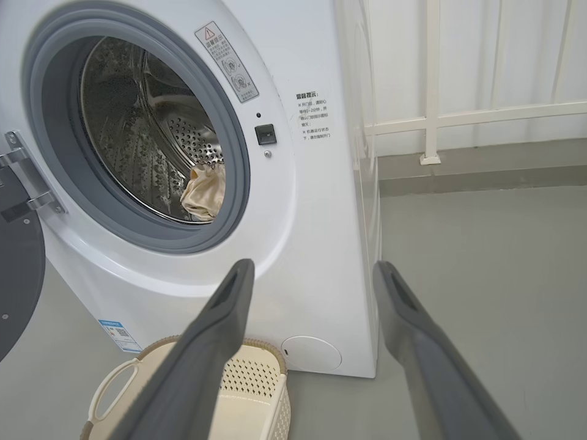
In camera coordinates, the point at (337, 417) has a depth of 19.1 in.
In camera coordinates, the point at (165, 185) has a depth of 23.2 in.
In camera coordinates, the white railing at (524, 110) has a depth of 36.2 in.
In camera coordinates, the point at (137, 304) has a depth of 21.8 in.
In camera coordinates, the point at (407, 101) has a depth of 39.0 in.
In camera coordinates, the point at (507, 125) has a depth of 39.8 in.
